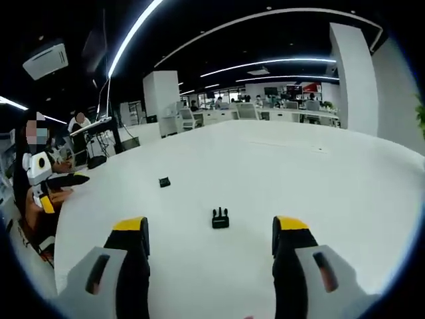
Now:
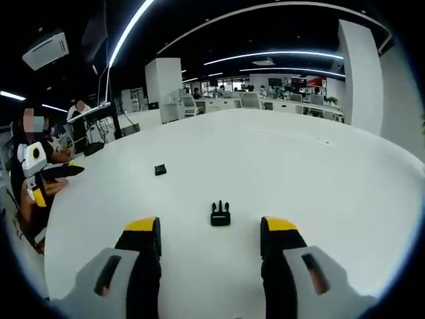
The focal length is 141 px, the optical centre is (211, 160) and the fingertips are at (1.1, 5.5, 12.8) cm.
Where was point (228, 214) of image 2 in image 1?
[227, 218]
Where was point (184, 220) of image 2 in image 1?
[188, 226]
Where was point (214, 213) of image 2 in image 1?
[215, 218]
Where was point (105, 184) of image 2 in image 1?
[111, 196]
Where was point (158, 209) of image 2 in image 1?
[161, 218]
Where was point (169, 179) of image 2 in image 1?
[172, 190]
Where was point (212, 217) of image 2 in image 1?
[213, 222]
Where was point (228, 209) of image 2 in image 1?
[226, 214]
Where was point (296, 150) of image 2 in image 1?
[292, 159]
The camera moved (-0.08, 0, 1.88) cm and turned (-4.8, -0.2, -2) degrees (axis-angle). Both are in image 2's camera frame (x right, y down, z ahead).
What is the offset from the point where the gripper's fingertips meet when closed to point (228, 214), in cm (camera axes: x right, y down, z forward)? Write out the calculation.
In image 1: (227, 218)
Lens distortion: small
Corrected for the turn = (227, 218) rotated by (4.8, 0.2, 2) degrees = (225, 205)
Parallax in y = 205 − 214 = -9 px, too small to triangulate
Depth ≈ 13.5 cm
Right of the camera ≈ 1.7 cm
Down from the camera ≈ 5.5 cm
From the fingertips = (right, down, depth) − fingertips = (1.7, 5.5, 13.5) − (1.1, 5.5, 12.8) = (0.6, 0.0, 0.7) cm
Between the fingers? maybe
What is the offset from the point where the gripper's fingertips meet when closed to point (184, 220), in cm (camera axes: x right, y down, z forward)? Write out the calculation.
In image 1: (188, 226)
Lens distortion: small
Corrected for the turn = (188, 226) rotated by (4.8, 0.2, 2) degrees = (187, 211)
Parallax in y = 211 − 220 = -9 px, too small to triangulate
Depth ≈ 14.1 cm
Right of the camera ≈ -2.9 cm
Down from the camera ≈ 6.5 cm
From the fingertips = (right, down, depth) − fingertips = (-2.9, 6.5, 14.1) − (1.1, 5.5, 12.8) = (-4.0, 1.0, 1.3) cm
Between the fingers? maybe
